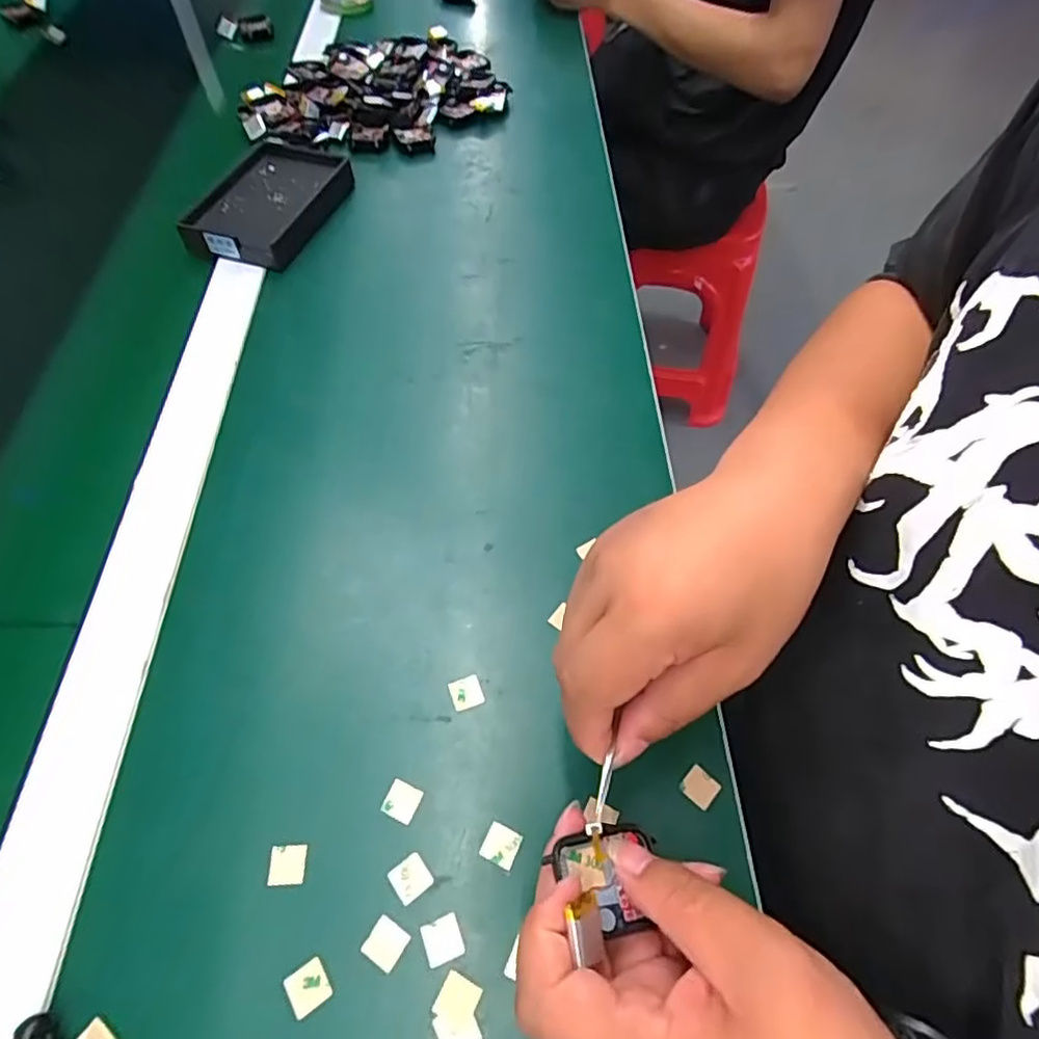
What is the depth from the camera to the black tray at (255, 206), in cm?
51.8
